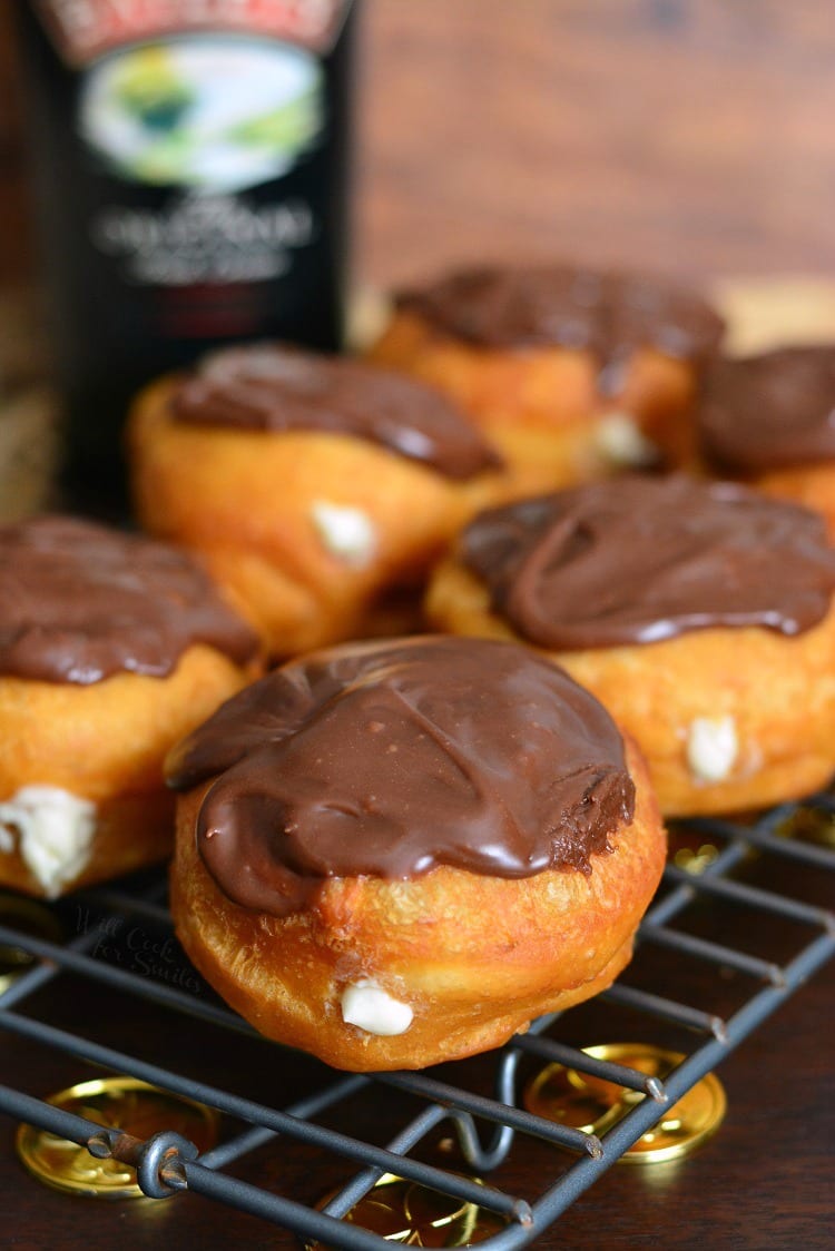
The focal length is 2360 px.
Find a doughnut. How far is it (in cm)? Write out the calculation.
Position in the image: (411, 849)
Edge pixels: (174, 876), (659, 819)
Apparent size = sqrt((659 - 174)^2 + (876 - 819)^2) = 488 px
Real size ≈ 7.6 cm
Distance from the camera = focal length * real size / apparent size = 2360 * 7.6 / 488 = 36.8 cm
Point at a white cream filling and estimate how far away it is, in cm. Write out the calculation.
Position in the image: (374, 1010)
Edge pixels: (342, 994), (409, 1026)
Apparent size = sqrt((409 - 342)^2 + (1026 - 994)^2) = 74 px
Real size ≈ 1.1 cm
Distance from the camera = focal length * real size / apparent size = 2360 * 1.1 / 74 = 35.1 cm
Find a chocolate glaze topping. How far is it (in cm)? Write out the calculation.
Position in the image: (404, 770)
Edge pixels: (175, 786), (622, 748)
Apparent size = sqrt((622 - 175)^2 + (786 - 748)^2) = 449 px
Real size ≈ 7.1 cm
Distance from the camera = focal length * real size / apparent size = 2360 * 7.1 / 449 = 37.3 cm
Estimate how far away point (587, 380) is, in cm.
54.4
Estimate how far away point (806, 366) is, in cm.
51.9
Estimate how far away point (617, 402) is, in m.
0.547
